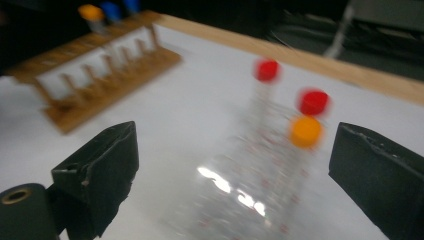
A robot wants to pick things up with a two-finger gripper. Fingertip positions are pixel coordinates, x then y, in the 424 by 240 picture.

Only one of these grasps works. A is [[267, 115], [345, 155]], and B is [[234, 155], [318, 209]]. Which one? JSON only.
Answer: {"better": "A", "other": "misses"}

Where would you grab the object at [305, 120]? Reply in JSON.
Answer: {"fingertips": [[272, 130], [329, 148]]}

